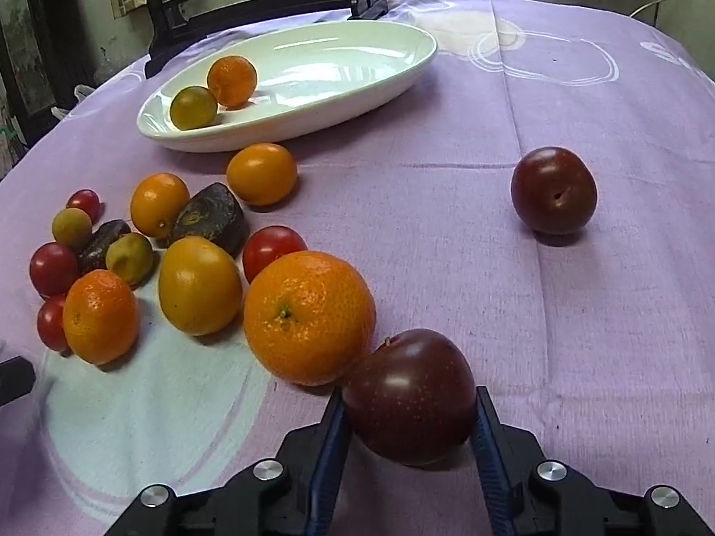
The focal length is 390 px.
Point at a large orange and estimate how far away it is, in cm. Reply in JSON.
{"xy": [308, 317], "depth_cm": 11.3}
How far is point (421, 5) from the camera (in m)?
0.435
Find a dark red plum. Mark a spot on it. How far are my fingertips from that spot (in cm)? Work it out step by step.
Where the fingertips would meet: at (414, 407), depth ≈ 12.9 cm
Dark red plum: at (409, 396), depth ≈ 9.7 cm
Ahead = object depth − fingertip depth = 9.7 − 12.9 = -3.2 cm
Right of the fingertips ≈ -0.2 cm
Down from the fingertips ≈ -1.2 cm
Straight-line distance = √(ahead² + right² + down²) = √((-3.2)² + (-0.2)² + (-1.2)²) = 3.4 cm
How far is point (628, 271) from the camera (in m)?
0.156
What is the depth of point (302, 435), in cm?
9.2
